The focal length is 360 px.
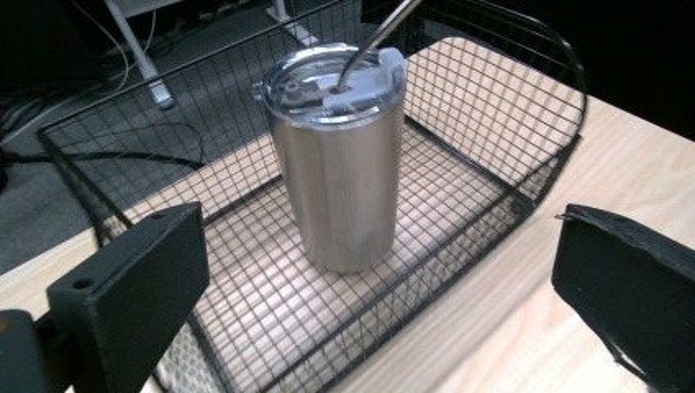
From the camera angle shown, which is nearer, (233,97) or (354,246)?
(354,246)

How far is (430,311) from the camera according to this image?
29.8cm

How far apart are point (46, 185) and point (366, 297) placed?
1500 millimetres

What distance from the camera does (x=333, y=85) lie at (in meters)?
0.21

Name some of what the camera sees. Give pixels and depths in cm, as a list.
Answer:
- tumbler [343,179]: 21.7 cm

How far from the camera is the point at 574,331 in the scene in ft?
0.92

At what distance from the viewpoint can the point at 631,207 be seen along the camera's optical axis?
0.35m

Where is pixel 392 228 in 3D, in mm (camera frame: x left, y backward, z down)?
(-37, -292, 26)

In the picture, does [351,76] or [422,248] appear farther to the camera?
[422,248]

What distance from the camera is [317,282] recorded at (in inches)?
12.46

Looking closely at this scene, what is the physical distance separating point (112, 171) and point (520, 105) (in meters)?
1.42

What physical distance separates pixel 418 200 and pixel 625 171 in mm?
226

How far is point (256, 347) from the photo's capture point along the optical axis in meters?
0.29

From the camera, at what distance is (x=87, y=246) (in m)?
0.36

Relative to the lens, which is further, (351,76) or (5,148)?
(5,148)

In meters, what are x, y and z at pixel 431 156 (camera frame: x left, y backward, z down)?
(-0.096, -0.405, -0.046)

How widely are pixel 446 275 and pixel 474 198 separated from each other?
0.10 meters

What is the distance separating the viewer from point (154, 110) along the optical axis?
1521 mm
